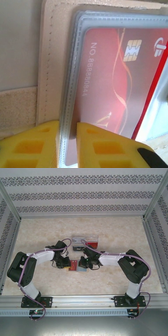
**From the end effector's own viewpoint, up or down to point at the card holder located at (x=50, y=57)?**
up

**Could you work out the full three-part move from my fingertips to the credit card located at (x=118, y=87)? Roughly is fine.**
3 centimetres to the right, then 2 centimetres up, then 1 centimetre forward

